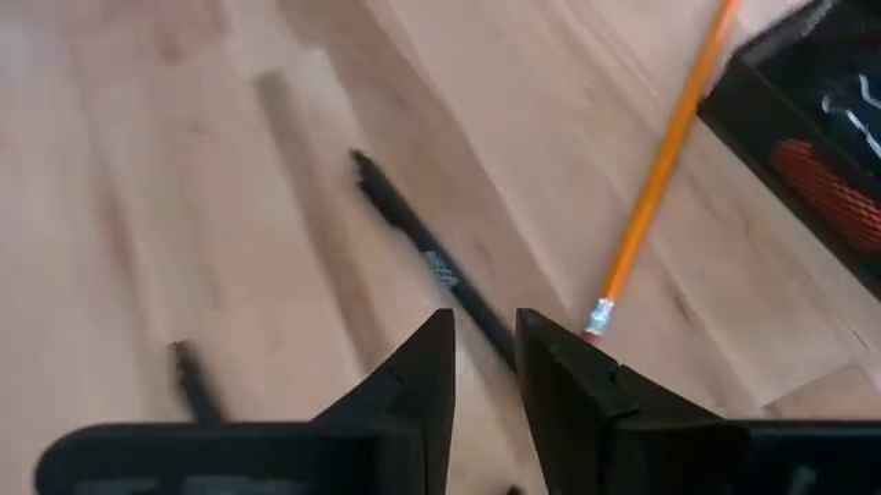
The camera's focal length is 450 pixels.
If a vertical line is drawn on the image halfway between the black pen near column 387, row 200 and the orange pencil near column 713, row 43, is the black pen near column 387, row 200 to its left or right?
left
To extend this photo's scene beyond the orange pencil near column 713, row 43, continuing away from the gripper, should I add canvas on the left or right edge?
right
